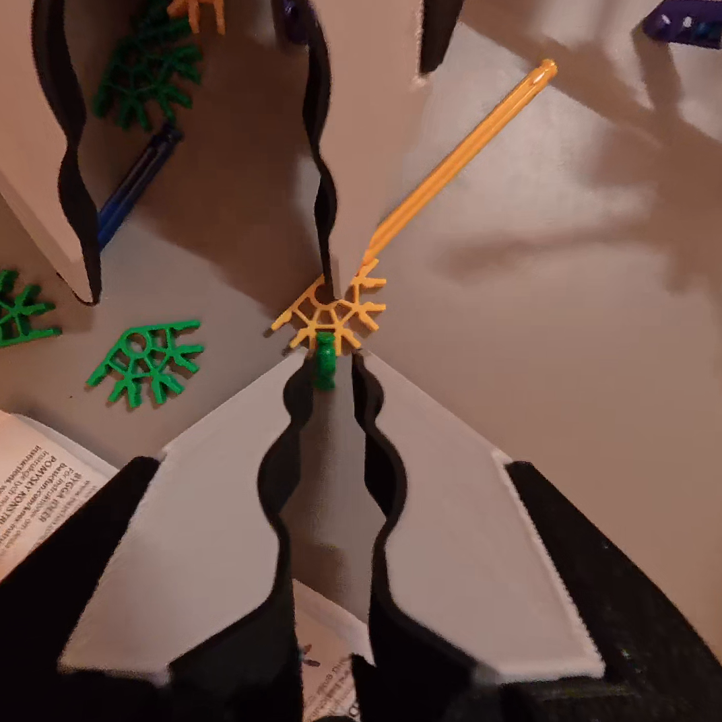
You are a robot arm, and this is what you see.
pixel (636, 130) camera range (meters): 0.184
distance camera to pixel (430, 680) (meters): 0.068
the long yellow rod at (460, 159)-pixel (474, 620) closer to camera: pixel (474, 620)
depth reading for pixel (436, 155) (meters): 0.177
